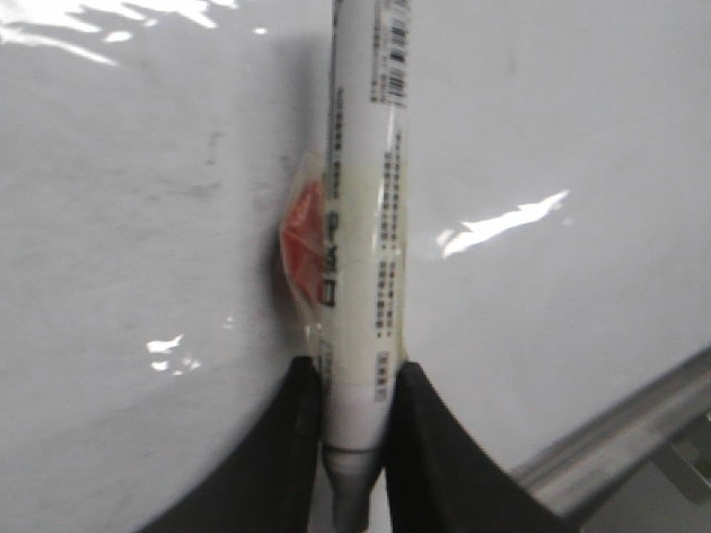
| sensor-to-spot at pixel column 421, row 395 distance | 9.8 cm. |
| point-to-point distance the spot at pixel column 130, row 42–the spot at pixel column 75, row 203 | 3.6 cm. |
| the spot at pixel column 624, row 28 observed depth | 18.5 cm. |
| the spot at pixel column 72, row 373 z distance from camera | 11.2 cm. |
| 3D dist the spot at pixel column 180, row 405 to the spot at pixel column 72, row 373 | 2.2 cm. |
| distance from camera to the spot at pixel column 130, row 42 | 11.7 cm. |
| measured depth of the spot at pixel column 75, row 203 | 11.3 cm. |
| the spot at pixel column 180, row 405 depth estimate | 12.1 cm. |
